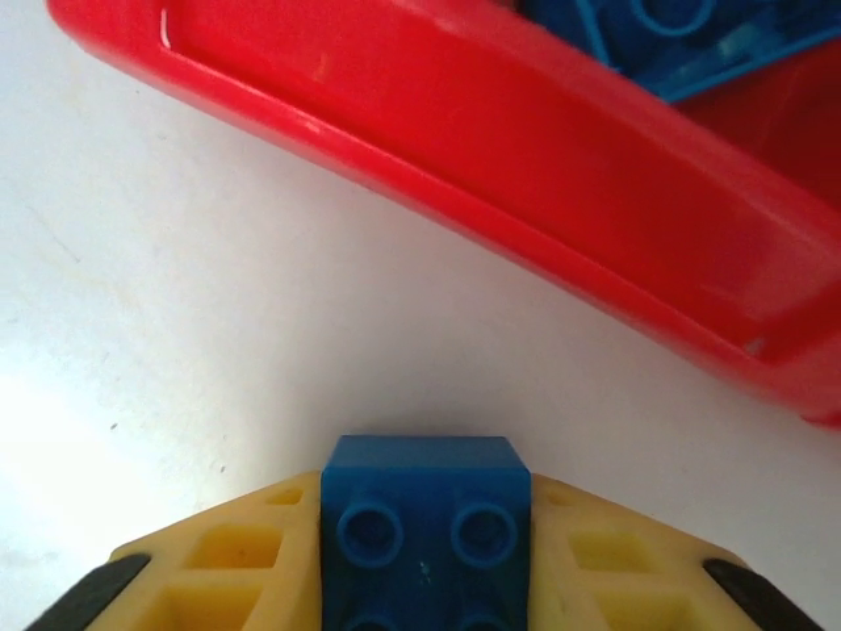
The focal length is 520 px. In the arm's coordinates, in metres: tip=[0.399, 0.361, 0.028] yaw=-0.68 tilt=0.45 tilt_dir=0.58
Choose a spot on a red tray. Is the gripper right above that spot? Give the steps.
Red tray: at (526, 224)
Spot straight below the gripper: (425, 500)
Gap right in the image ≈ 0.009 m
Gap up in the image ≈ 0.047 m
Image right, in the arm's axes = (cos(yaw), sin(yaw)) = (cos(-0.68), sin(-0.68)) = (0.778, -0.629)
Image up, in the arm's axes = (-sin(yaw), cos(yaw)) = (0.629, 0.778)
Move = gap right × image right + gap up × image up = 0.009 × (0.778, -0.629) + 0.047 × (0.629, 0.778) = (0.037, 0.031) m
Target = tip + move = (0.399, 0.361) + (0.037, 0.031) = (0.436, 0.392) m
Distance to move = √(0.037² + 0.031²) = 0.048 m
Lined up (within 0.02 m)? 0.048 ≥ 0.02, so no
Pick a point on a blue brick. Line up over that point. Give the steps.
Blue brick: at (423, 506)
Spot straight below the gripper: (425, 500)
Gap right in the image ≈ -0.003 m
Gap up in the image ≈ 0.007 m
Image right, in the arm's axes = (cos(yaw), sin(yaw)) = (cos(-0.68), sin(-0.68)) = (0.778, -0.629)
Image up, in the arm's axes = (-sin(yaw), cos(yaw)) = (0.629, 0.778)
Move = gap right × image right + gap up × image up = -0.003 × (0.778, -0.629) + 0.007 × (0.629, 0.778) = (0.002, 0.007) m
Target = tip + move = (0.399, 0.361) + (0.002, 0.007) = (0.401, 0.368) m
Distance to move = √(0.002² + 0.007²) = 0.007 m
Lined up before the move (within 0.02 m)? 0.007 < 0.02, so yes
